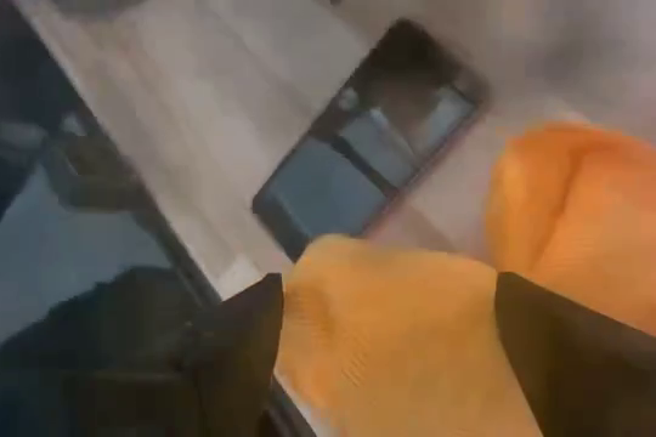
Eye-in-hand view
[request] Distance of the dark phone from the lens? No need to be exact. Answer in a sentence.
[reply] The dark phone lies at roughly 9 inches from the camera.
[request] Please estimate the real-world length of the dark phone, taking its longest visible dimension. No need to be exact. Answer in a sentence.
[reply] End to end, the dark phone spans about 6 inches.
